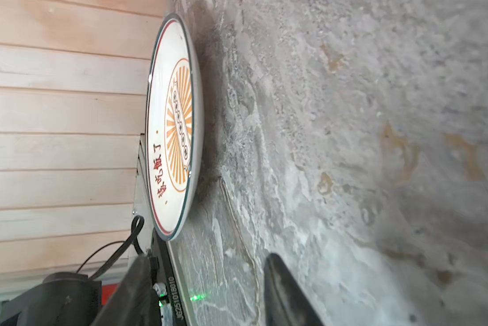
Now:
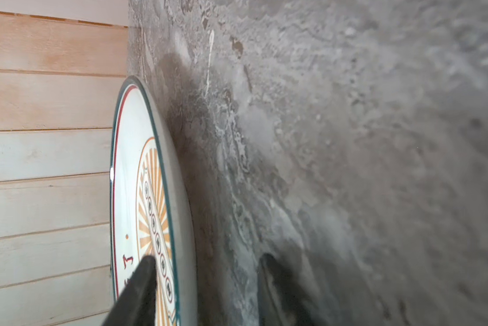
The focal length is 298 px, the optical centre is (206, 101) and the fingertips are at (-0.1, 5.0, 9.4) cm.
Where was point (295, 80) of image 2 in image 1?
[261, 18]
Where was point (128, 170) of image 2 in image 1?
[162, 83]
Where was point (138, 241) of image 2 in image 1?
[165, 134]
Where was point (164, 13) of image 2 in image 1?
out of view
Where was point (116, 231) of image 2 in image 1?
[149, 127]
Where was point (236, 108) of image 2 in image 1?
[235, 34]
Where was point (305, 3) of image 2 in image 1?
out of view
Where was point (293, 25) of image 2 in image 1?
out of view
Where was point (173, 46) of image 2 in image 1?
out of view
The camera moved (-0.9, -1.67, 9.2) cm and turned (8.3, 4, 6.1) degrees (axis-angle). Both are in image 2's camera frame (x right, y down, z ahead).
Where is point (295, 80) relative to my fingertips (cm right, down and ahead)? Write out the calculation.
In image 1: (261, 18)
Lens distortion: small
Without the rotation = (261, 18) rotated by (-8.3, -4, -6.1) degrees = (232, 59)
Parallax in x = 232 - 295 = -63 px
Pixels from centre = 232 - 206 = 26 px
Depth = (focal length * move right - pixels from centre * move ahead) / parallax = (298 * (-0.9) - 26 * 9.2) / (-63) = (-268.2 - 239.2) / (-63) = -507.4 / (-63) = 8.1 cm
Right of the camera = (x - centre x) * depth / focal length = (295 - 206) * 8.1 / 298 = 2.4 cm
Down from the camera = (y - centre y) * depth / focal length = (80 - 101) * 8.1 / 298 = -0.6 cm
From the fingertips = (right, down, depth) - fingertips = (2.4, -0.6, 8.1) - (-0.1, 5.0, 9.4) = (2.5, -5.6, -1.3) cm
Between the fingers? no
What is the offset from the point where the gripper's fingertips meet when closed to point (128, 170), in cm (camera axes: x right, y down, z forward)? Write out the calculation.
In image 1: (162, 83)
Lens distortion: small, but non-square pixels can throw off triangulation
Depth: about 26.3 cm
Right of the camera: about -6.9 cm
Down from the camera: about 5.7 cm
From the fingertips = (right, down, depth) - fingertips = (-6.9, 5.7, 26.3) - (-0.1, 5.0, 9.4) = (-6.8, 0.7, 16.9) cm
Between the fingers? no
